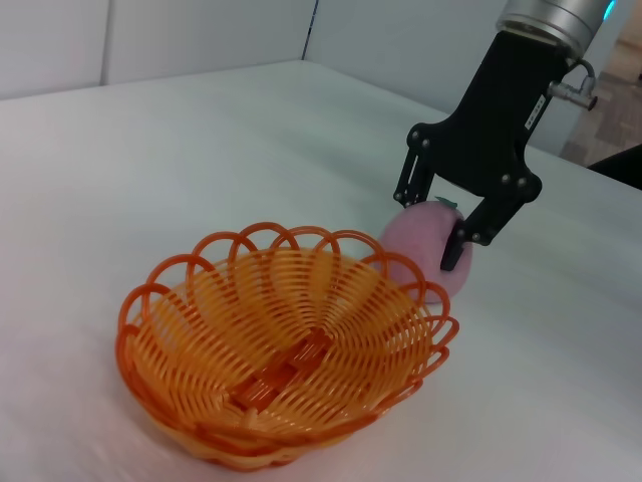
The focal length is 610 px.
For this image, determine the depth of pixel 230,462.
8.8 inches.
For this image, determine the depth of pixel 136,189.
15.5 inches.
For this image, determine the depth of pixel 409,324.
11.8 inches.
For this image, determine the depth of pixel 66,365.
10.0 inches.
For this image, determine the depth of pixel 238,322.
11.3 inches.
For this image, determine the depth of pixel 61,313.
10.9 inches.
